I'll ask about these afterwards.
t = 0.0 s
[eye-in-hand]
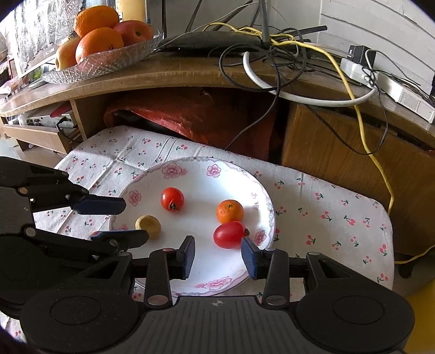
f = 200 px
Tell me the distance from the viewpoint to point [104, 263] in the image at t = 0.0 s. Approximately 7.9 centimetres
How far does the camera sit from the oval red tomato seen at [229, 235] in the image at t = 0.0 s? Approximately 19.6 centimetres
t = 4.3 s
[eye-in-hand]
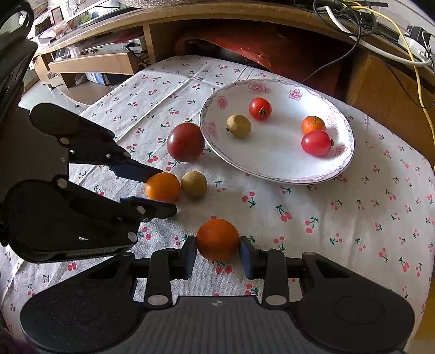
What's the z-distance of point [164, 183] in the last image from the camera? Approximately 17.6 centimetres
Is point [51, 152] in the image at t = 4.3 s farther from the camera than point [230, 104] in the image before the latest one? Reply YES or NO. NO
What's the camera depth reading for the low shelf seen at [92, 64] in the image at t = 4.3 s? Approximately 38.3 centimetres
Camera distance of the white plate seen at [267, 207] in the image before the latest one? Approximately 21.8 centimetres
